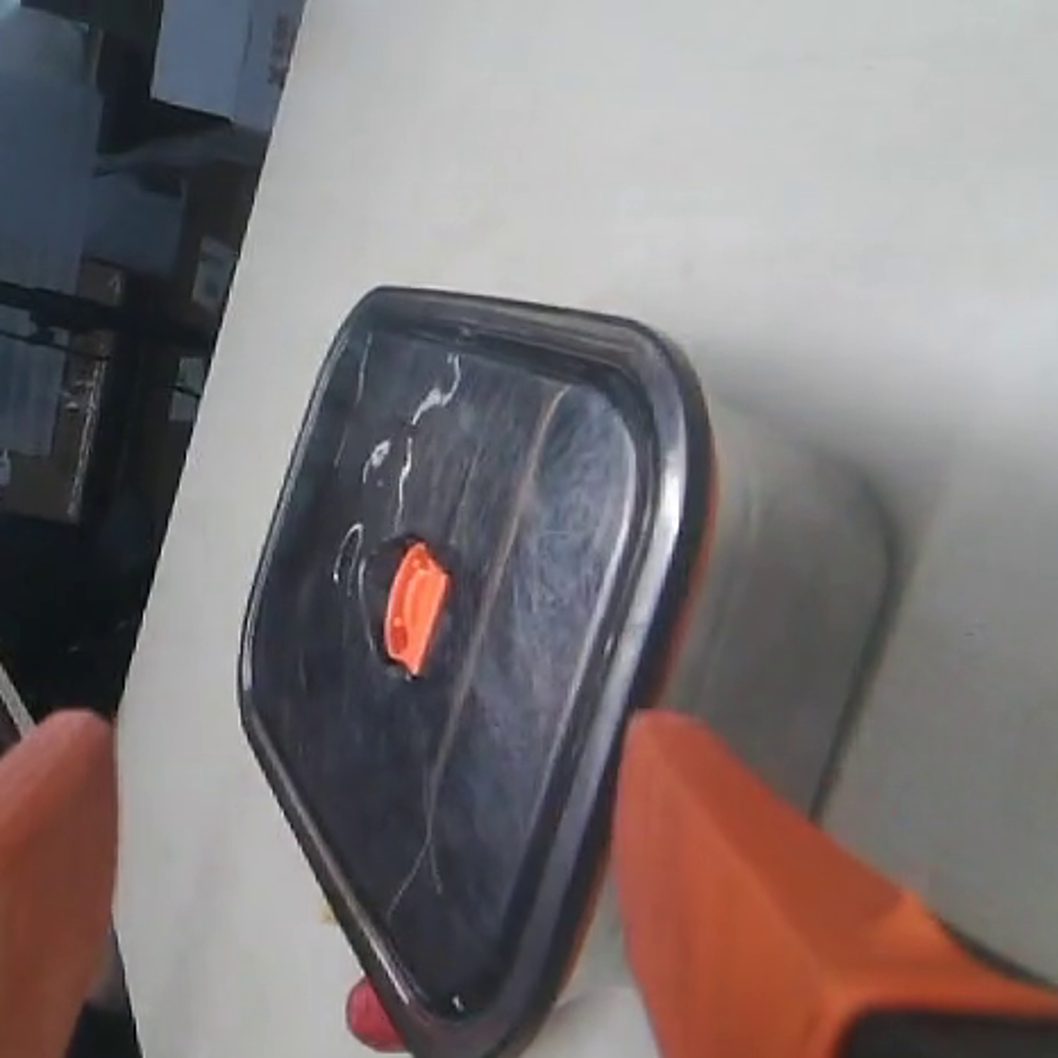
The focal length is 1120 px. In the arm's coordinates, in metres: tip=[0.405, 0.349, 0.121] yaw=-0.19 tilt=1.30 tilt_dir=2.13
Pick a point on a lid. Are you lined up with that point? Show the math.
Lid: pixel (532, 523)
Spot straight below the gripper: right of the image
Offset right in the image ≈ -0.067 m
Offset up in the image ≈ 0.069 m
Image right, in the arm's axes = (cos(yaw), sin(yaw)) = (cos(-0.19), sin(-0.19)) = (0.982, -0.189)
Image up, in the arm's axes = (-sin(yaw), cos(yaw)) = (0.189, 0.982)
Move = offset right * image right + offset up * image up = -0.067 * (0.982, -0.189) + 0.069 * (0.189, 0.982) = (-0.053, 0.080) m
Target = tip + move = (0.405, 0.349) + (-0.053, 0.080) = (0.352, 0.429) m
Length of the move = sqrt((-0.053)^2 + 0.080^2) = 0.096 m
Lined up (within 0.02 m)? 0.096 >= 0.02, so no
